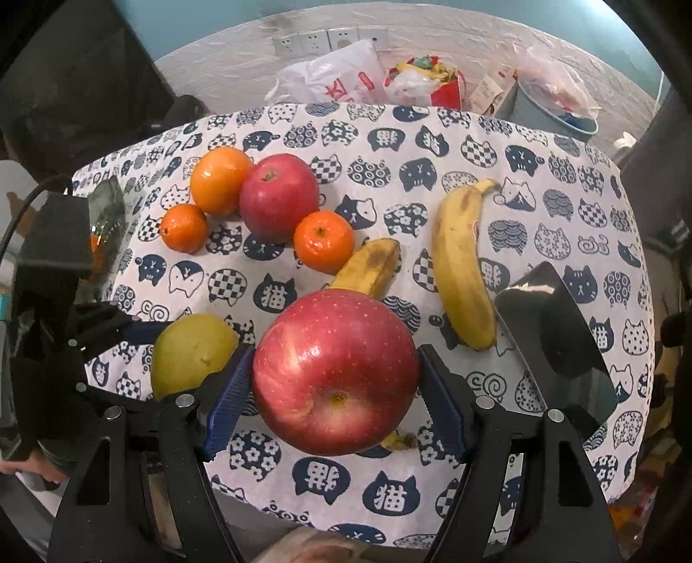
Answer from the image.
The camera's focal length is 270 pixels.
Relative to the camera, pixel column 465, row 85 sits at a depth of 47 centimeters.
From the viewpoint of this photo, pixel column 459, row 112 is 23 centimeters away.
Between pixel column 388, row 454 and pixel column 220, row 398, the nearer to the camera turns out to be pixel column 220, row 398.
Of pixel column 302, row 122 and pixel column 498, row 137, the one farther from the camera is pixel column 302, row 122.
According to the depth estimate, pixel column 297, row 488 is 14 centimeters from the camera.
